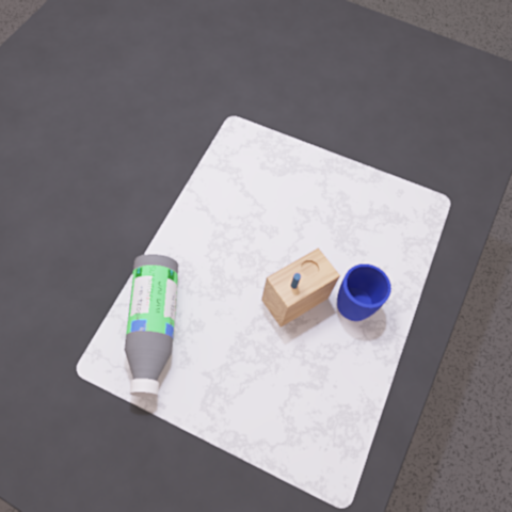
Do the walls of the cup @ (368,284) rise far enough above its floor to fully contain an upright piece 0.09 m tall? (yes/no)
No.
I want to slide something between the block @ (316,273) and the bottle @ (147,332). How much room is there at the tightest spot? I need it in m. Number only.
0.10
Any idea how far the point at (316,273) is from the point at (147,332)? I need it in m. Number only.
0.20
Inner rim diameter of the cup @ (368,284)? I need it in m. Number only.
0.05
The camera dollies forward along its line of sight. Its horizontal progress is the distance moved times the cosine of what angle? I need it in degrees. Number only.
63
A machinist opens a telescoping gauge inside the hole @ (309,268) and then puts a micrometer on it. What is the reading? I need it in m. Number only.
0.02
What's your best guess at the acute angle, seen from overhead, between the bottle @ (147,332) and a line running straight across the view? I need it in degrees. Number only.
90
